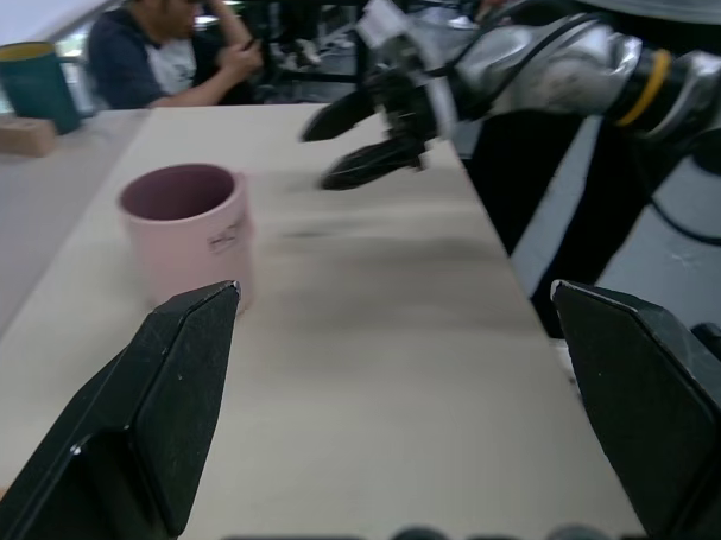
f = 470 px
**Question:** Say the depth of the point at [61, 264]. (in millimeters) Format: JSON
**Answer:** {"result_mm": 407}

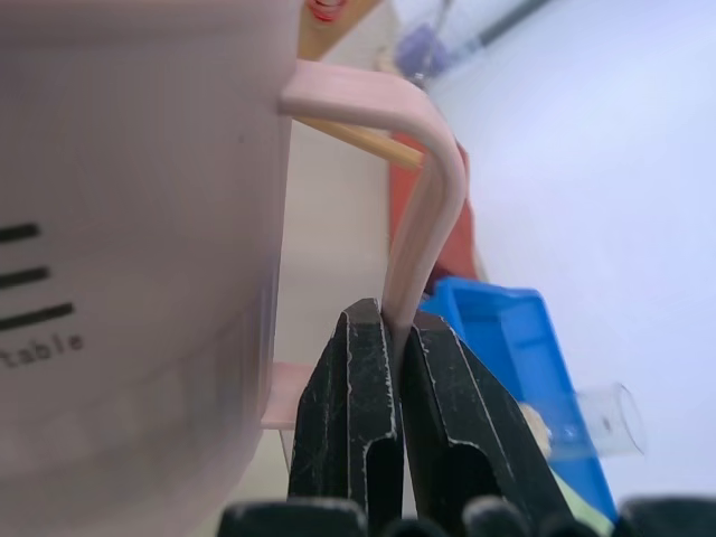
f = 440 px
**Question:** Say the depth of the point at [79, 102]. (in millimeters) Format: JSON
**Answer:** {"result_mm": 62}

